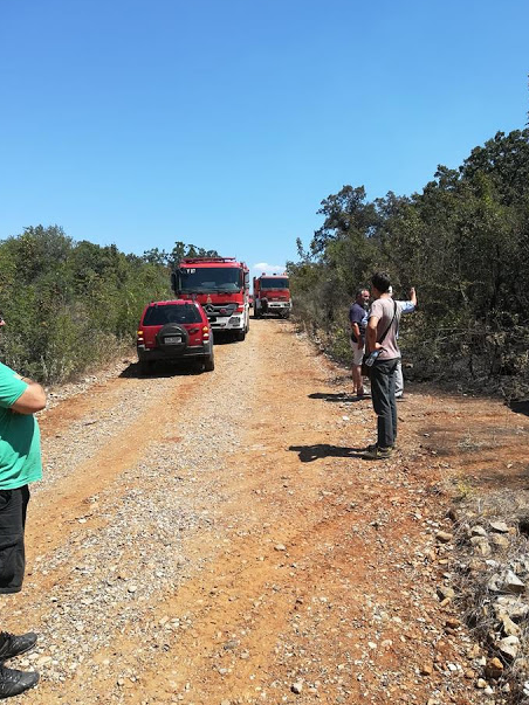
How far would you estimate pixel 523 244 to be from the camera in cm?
836

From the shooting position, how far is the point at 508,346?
8.20 metres

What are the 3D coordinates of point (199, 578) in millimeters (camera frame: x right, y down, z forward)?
(-428, 1487, 3319)

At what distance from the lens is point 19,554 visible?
2430 millimetres

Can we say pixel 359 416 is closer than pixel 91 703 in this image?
No

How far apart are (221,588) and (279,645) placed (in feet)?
2.09

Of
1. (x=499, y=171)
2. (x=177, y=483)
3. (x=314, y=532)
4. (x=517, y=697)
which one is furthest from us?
(x=499, y=171)

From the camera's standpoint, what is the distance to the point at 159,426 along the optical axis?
7186 mm

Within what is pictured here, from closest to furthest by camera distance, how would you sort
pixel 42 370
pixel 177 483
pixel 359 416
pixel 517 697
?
1. pixel 517 697
2. pixel 177 483
3. pixel 359 416
4. pixel 42 370

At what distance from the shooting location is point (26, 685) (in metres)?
2.45

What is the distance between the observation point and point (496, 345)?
852cm

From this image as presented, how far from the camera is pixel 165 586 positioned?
3246mm

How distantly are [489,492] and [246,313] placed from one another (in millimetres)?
14959

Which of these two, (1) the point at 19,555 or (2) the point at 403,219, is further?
(2) the point at 403,219

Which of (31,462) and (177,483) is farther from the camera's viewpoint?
(177,483)

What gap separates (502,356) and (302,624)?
6253 mm

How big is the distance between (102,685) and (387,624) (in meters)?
1.51

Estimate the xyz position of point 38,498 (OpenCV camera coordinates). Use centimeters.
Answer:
(-220, 142, 492)

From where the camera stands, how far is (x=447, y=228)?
32.7 ft

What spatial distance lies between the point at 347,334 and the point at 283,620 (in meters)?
9.72

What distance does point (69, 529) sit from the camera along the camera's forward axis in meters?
4.16

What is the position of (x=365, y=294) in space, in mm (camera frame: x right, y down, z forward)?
(1621, -936, 8091)

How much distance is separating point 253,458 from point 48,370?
6.38 meters
